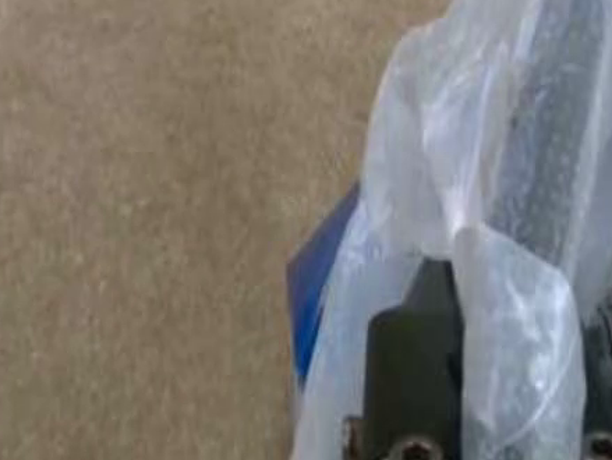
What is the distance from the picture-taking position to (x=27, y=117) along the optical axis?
0.43m

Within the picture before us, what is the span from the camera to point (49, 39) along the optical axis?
453 mm

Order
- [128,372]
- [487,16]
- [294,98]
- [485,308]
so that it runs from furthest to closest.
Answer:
[294,98] > [128,372] > [487,16] > [485,308]

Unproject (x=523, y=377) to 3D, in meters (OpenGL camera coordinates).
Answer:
(0.033, -0.017, -0.097)

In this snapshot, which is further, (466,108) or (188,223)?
(188,223)

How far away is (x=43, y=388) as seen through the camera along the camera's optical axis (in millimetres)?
369

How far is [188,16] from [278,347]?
18.4 centimetres

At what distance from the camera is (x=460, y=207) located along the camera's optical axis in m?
0.12

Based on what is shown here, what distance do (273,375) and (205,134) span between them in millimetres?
129

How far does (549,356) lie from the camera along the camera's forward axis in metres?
0.10

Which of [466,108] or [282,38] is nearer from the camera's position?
[466,108]

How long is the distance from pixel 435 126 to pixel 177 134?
33.0cm

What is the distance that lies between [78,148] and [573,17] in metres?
0.37

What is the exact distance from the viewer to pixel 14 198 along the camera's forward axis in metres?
0.42

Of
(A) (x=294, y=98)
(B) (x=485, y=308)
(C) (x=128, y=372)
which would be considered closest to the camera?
(B) (x=485, y=308)

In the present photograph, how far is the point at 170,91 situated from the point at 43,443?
7.16 inches

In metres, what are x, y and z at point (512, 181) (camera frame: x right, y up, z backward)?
(0.035, 0.006, -0.110)

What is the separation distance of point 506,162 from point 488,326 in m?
0.02

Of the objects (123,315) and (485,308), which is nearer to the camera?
(485,308)

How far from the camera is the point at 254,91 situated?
461 millimetres

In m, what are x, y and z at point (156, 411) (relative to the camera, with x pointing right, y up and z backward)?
(-0.079, -0.074, -0.372)

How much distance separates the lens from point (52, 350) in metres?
0.38

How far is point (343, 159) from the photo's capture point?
1.486 ft
